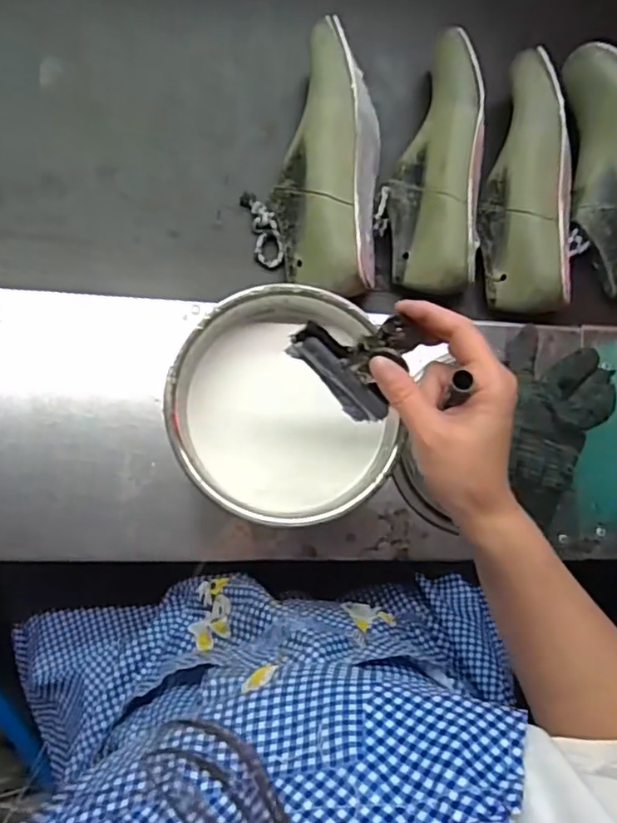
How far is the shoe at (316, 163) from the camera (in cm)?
55.4
